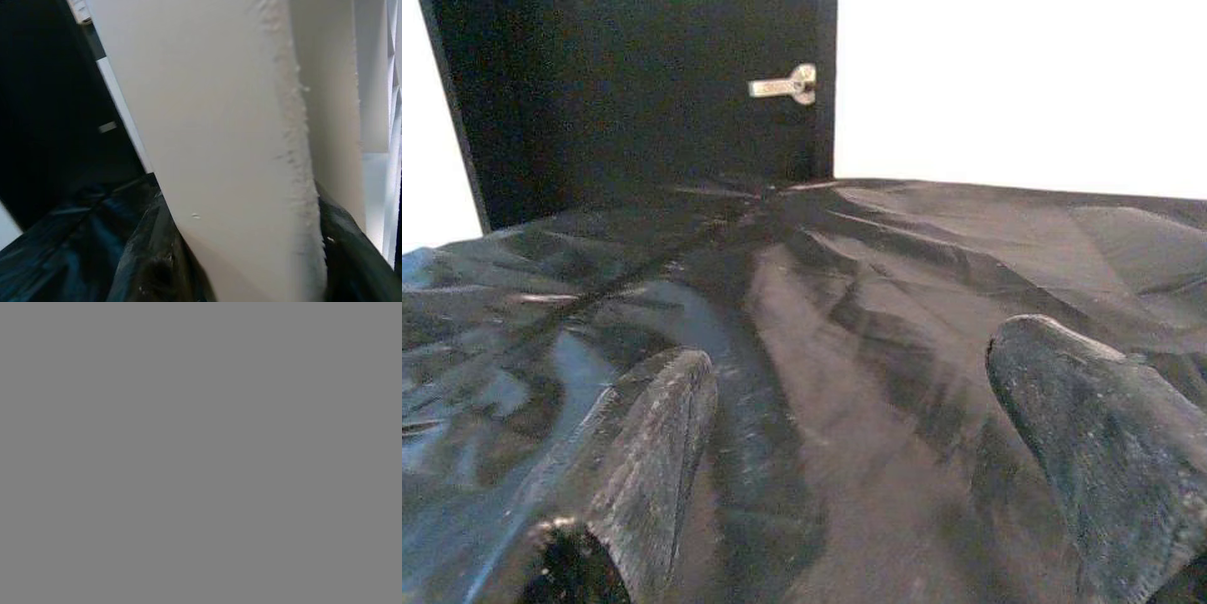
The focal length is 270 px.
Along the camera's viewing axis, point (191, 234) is 2.6 in out.
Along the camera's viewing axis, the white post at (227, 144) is 2.2 in out.
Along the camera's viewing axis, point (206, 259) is 2.6 in out.
